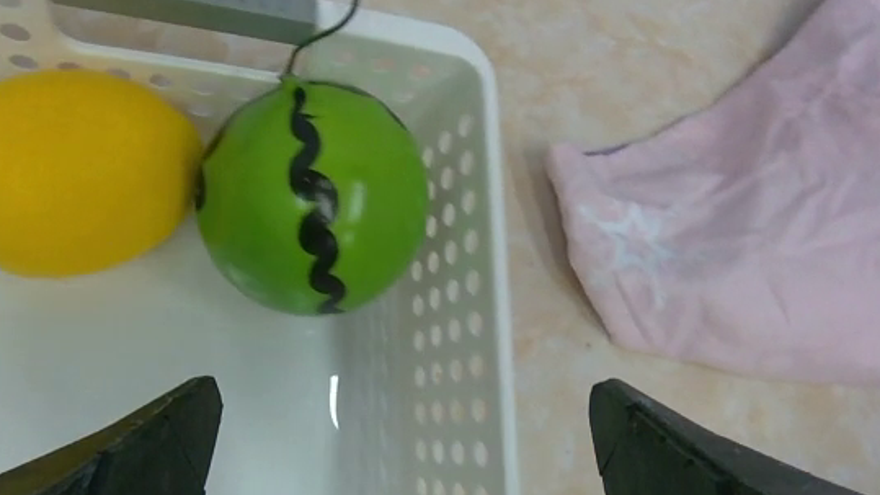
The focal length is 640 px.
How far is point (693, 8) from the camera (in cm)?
39.3
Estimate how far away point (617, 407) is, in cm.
13.2
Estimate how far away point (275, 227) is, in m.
0.20
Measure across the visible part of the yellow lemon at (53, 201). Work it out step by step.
Actual size ≈ 7.0 cm
Endpoints: (38, 277), (80, 67)
Apparent size = √((80 − 38)² + (277 − 67)²) = 214 px
